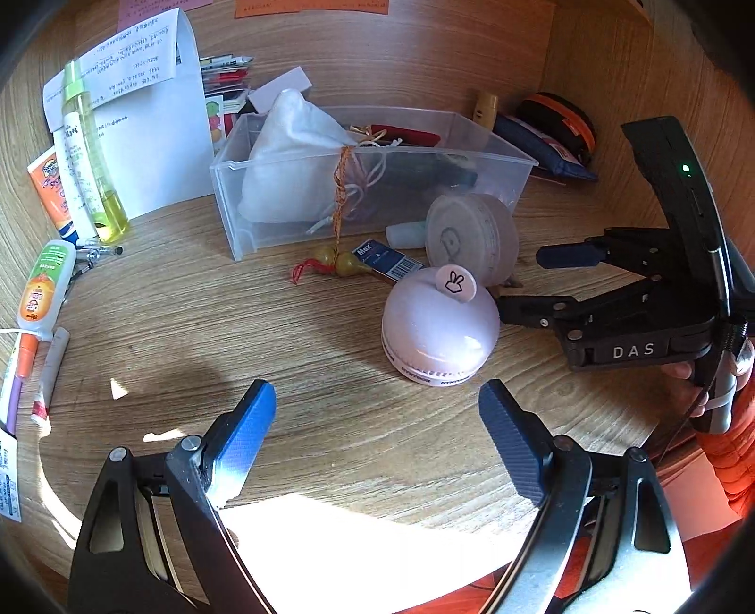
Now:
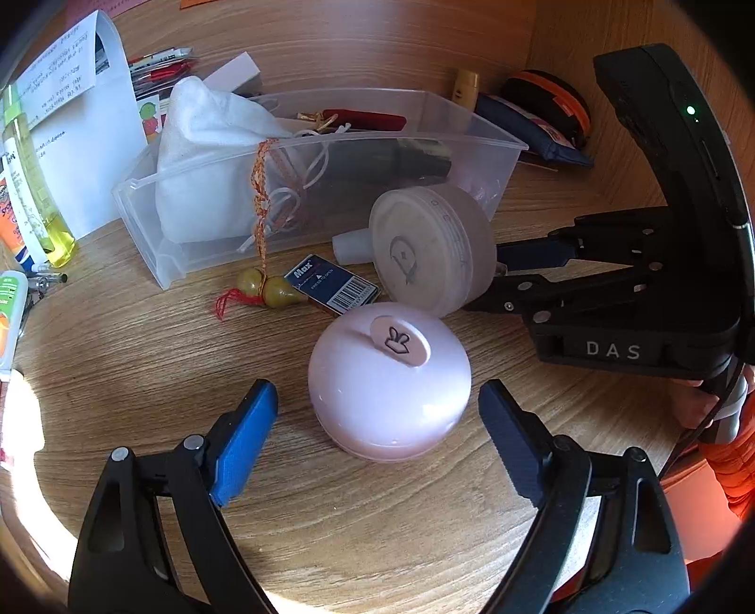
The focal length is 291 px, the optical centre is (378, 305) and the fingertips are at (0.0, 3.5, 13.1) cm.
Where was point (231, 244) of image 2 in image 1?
[301, 227]
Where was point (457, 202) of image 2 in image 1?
[495, 209]
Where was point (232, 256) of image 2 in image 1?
[301, 237]
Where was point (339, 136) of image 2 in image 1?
[394, 148]
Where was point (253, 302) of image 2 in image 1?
[326, 270]
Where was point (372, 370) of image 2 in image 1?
[438, 304]
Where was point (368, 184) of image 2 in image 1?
[410, 189]
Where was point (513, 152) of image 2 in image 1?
[527, 167]
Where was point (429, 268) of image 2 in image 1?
[468, 254]
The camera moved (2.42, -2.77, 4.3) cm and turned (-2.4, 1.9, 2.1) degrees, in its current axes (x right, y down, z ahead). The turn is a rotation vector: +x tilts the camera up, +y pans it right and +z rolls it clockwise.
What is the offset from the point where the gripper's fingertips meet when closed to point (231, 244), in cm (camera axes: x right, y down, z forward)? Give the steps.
Same point in image 1: (301, 227)
Lens distortion: too large to triangulate
Depth ≈ 15.7 cm
Right of the camera ≈ -8.9 cm
Down from the camera ≈ -3.7 cm
Offset = (right, down, depth) − fingertips = (-8.9, -3.7, 15.7) − (0.0, 3.5, 13.1) = (-8.9, -7.2, 2.6) cm
Between the fingers? no
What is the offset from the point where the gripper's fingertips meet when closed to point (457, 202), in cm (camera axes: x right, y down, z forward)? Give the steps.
Same point in image 1: (495, 209)
Lens distortion: too large to triangulate
Depth ≈ 11.6 cm
Right of the camera ≈ 3.4 cm
Down from the camera ≈ -4.4 cm
Offset = (right, down, depth) − fingertips = (3.4, -4.4, 11.6) − (0.0, 3.5, 13.1) = (3.4, -7.9, -1.5) cm
Between the fingers? no
